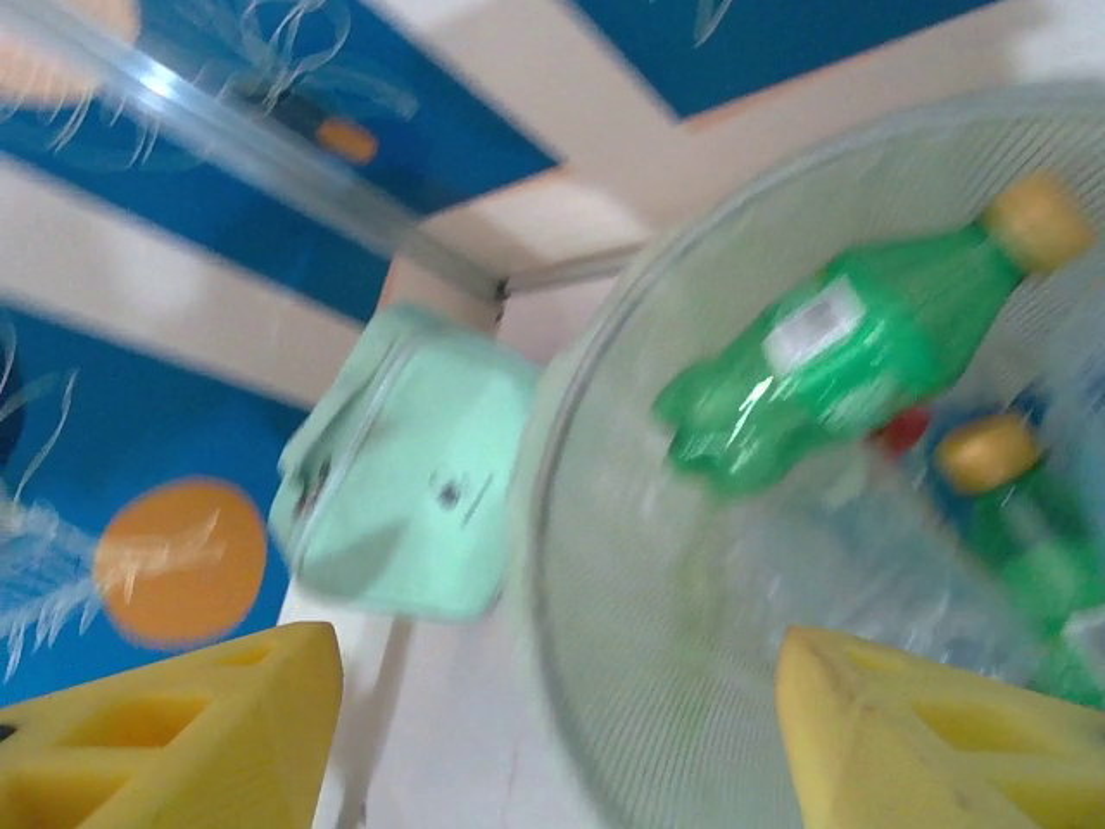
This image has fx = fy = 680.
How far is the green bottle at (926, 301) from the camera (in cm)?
23.0
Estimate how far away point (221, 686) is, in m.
0.072
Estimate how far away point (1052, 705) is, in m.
0.069
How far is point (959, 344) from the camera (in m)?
0.224
